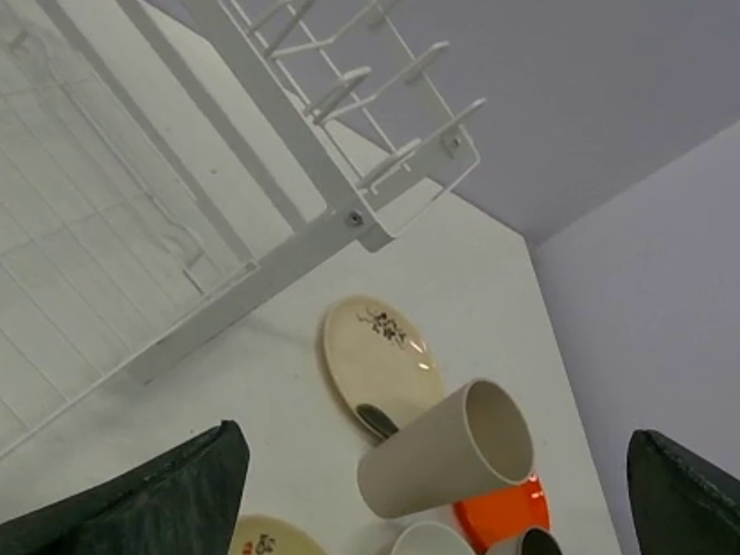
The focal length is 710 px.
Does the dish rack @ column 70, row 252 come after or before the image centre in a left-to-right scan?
before
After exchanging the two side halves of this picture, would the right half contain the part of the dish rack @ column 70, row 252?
yes
